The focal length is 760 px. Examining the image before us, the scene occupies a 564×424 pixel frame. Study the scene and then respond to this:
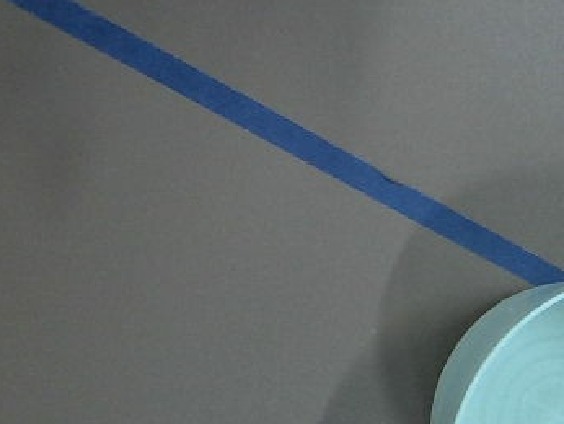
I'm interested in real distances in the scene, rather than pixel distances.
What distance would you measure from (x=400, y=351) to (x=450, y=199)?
0.056 metres

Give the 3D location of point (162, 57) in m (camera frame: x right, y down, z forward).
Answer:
(-0.039, -0.050, 0.246)

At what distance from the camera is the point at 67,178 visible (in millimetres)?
246

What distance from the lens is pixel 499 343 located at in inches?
8.83

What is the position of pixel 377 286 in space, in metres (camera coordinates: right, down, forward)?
(0.033, 0.026, 0.263)

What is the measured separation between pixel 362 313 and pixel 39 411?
11.0 centimetres

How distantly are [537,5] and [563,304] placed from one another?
0.350 feet

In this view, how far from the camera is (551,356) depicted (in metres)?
0.268

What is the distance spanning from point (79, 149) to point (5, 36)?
4.1 cm

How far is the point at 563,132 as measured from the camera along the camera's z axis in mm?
267

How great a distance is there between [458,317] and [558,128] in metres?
0.077

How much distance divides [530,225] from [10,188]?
0.581 ft

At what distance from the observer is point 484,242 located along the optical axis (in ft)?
0.874

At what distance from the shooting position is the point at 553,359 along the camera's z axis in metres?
0.268

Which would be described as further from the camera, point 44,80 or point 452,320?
point 452,320

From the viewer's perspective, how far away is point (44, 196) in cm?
24.6

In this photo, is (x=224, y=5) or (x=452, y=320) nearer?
(x=224, y=5)

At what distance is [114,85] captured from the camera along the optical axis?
0.245 m

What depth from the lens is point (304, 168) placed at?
25.6 cm

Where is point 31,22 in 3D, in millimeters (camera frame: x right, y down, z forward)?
(-79, -60, 240)
